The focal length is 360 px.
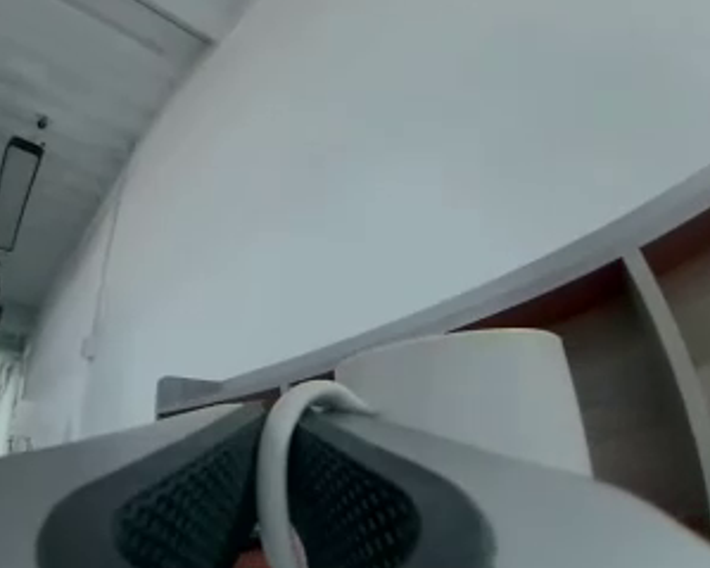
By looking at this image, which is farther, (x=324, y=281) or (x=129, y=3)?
(x=129, y=3)

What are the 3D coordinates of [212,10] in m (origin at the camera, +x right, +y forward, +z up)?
(-0.573, 1.177, 1.159)

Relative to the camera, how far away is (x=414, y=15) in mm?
551

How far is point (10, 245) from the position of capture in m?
1.80

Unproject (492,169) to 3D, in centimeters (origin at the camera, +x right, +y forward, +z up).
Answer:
(16.9, 41.5, 13.3)

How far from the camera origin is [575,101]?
360 mm

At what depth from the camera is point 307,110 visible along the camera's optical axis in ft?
2.28

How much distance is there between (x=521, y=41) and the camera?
0.41m

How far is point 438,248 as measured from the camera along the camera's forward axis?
0.44m

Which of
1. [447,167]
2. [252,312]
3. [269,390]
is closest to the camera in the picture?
[269,390]

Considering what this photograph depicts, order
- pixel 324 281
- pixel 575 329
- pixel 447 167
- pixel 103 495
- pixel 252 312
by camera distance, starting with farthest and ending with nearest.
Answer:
pixel 252 312 → pixel 324 281 → pixel 447 167 → pixel 575 329 → pixel 103 495

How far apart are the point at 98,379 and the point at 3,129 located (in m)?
1.69

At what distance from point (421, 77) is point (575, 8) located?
9.67 inches

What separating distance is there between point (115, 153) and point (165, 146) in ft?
2.71

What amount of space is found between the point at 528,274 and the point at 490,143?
0.17m

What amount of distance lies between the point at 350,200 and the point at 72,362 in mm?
1821

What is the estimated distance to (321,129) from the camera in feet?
2.11

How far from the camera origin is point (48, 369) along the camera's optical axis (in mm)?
1967

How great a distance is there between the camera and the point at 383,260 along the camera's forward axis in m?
0.49

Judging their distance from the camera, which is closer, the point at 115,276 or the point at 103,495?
the point at 103,495

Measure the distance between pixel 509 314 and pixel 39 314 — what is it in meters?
4.49

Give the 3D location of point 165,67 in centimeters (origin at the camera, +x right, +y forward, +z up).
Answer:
(-93.8, 144.1, 108.8)

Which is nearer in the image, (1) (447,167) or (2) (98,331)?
(1) (447,167)
